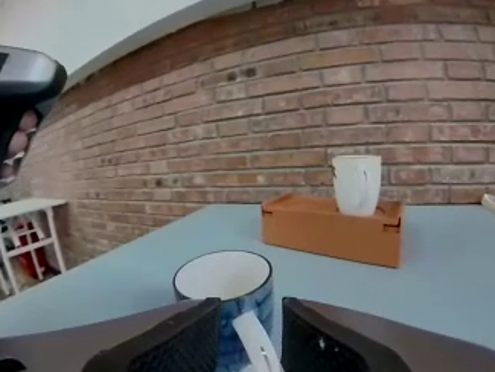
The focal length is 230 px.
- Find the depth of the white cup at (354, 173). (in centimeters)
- About 31.1 centimeters.
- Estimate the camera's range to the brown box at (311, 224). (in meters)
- About 0.363 meters.
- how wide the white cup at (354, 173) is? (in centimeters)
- About 6.8 centimeters.
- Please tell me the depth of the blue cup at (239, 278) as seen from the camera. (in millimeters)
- About 184 millimeters.
